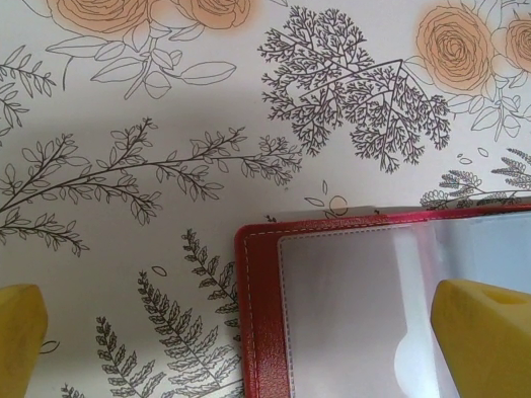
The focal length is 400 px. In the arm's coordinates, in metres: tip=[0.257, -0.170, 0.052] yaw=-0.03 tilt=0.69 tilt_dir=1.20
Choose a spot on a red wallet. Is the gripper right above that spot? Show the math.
Red wallet: at (422, 235)
Going straight down, the gripper lands at: (208, 281)
Error right in the picture ≈ 0.084 m
Error up in the picture ≈ 0.014 m
Picture right, in the arm's axes = (cos(yaw), sin(yaw)) = (cos(-0.03), sin(-0.03)) = (1.000, -0.030)
Picture up, in the arm's axes = (-sin(yaw), cos(yaw)) = (0.030, 1.000)
Move = error right · picture right + error up · picture up = 0.084 · (1.000, -0.030) + 0.014 · (0.030, 1.000) = (0.084, 0.011) m
Target = tip + move = (0.257, -0.170) + (0.084, 0.011) = (0.341, -0.159) m
Length of the move = √(0.084² + 0.011²) = 0.085 m
Lined up (within 0.02 m)? 0.085 ≥ 0.02, so no
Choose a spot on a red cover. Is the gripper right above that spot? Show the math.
Red cover: at (256, 241)
Going straight down, the gripper lands at: (208, 281)
Error right in the picture ≈ 0.017 m
Error up in the picture ≈ 0.013 m
Picture right, in the arm's axes = (cos(yaw), sin(yaw)) = (cos(-0.03), sin(-0.03)) = (1.000, -0.030)
Picture up, in the arm's axes = (-sin(yaw), cos(yaw)) = (0.030, 1.000)
Move = error right · picture right + error up · picture up = 0.017 · (1.000, -0.030) + 0.013 · (0.030, 1.000) = (0.017, 0.012) m
Target = tip + move = (0.257, -0.170) + (0.017, 0.012) = (0.274, -0.158) m
Length of the move = √(0.017² + 0.012²) = 0.021 m
Lined up (within 0.02 m)? 0.021 ≥ 0.02, so no
